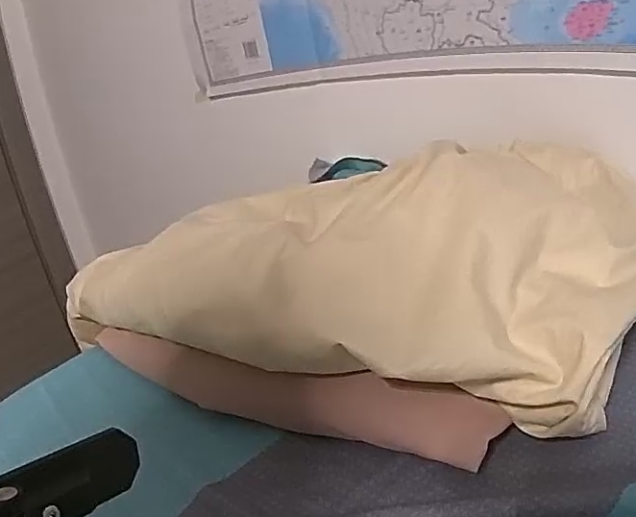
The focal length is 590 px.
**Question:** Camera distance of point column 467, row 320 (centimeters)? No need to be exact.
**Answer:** 24 centimeters

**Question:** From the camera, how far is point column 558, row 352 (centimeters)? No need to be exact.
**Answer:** 23 centimeters

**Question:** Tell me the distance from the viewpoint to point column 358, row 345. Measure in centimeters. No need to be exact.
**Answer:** 24 centimeters

